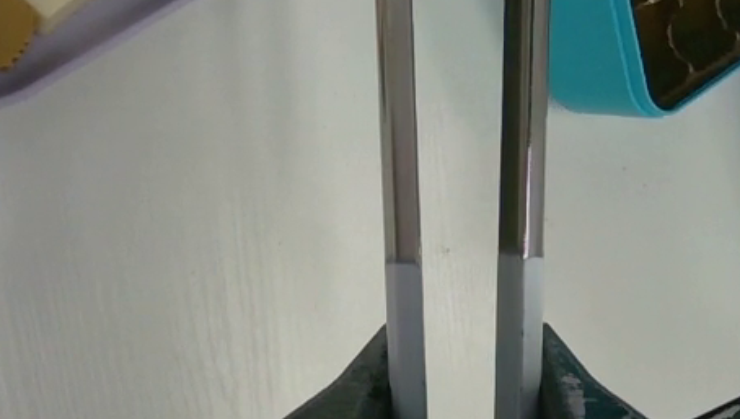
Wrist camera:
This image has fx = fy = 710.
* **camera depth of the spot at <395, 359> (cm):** 11
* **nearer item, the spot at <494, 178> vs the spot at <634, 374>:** spot at <494, 178>
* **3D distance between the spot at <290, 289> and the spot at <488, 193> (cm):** 11
